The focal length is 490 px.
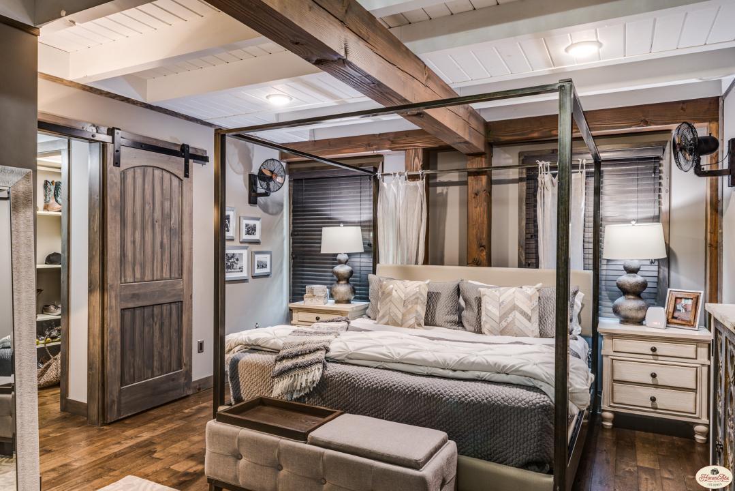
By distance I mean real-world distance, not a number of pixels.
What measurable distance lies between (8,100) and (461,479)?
2576mm

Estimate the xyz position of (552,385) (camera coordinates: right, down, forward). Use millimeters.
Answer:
(860, 650, 2266)

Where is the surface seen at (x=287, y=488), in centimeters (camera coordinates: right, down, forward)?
(-36, 110, 220)

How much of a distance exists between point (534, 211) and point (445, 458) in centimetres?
272

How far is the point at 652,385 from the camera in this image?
3350 millimetres

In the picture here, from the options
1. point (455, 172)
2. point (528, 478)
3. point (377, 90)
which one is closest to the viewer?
point (528, 478)

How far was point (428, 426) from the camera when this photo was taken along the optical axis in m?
2.38

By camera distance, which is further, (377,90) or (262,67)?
(262,67)

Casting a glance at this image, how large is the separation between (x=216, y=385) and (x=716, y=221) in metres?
3.58

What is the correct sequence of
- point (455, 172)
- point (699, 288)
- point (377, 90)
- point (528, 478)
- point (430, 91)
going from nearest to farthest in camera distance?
1. point (528, 478)
2. point (377, 90)
3. point (430, 91)
4. point (699, 288)
5. point (455, 172)

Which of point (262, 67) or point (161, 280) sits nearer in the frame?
point (262, 67)

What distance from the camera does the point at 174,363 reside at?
4105mm

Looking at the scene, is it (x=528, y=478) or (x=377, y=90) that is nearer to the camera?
(x=528, y=478)

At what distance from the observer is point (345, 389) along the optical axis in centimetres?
259

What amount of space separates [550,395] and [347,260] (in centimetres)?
302

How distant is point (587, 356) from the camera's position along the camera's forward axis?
3.37m

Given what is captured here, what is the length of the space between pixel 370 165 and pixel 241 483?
339 centimetres

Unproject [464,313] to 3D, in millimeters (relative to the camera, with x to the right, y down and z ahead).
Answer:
(736, 512, 3688)

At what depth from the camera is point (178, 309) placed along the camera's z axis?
4145 mm

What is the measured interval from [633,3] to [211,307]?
391 cm

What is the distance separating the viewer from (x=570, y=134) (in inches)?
77.2

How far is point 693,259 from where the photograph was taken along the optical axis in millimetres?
3689

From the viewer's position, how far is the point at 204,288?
4.41 meters
